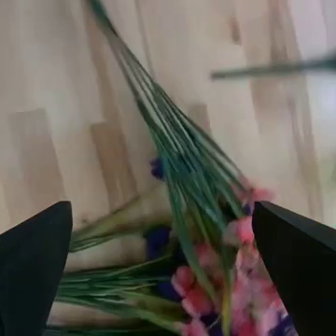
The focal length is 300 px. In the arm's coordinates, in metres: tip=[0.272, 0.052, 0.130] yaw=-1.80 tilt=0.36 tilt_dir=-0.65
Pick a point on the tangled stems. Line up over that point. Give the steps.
Tangled stems: at (172, 177)
Going straight down, the gripper lands at: (128, 181)
Gap right in the image ≈ 0.036 m
Gap up in the image ≈ 0.003 m
Image right, in the arm's axes = (cos(yaw), sin(yaw)) = (cos(-1.80), sin(-1.80)) = (-0.227, -0.974)
Image up, in the arm's axes = (-sin(yaw), cos(yaw)) = (0.974, -0.227)
Move = gap right · image right + gap up · image up = 0.036 · (-0.227, -0.974) + 0.003 · (0.974, -0.227) = (-0.005, -0.036) m
Target = tip + move = (0.272, 0.052) + (-0.005, -0.036) = (0.267, 0.016) m
Length of the move = √((-0.005)² + (-0.036)²) = 0.036 m
Lined up before moving (within 0.02 m)? 0.036 ≥ 0.02, so no
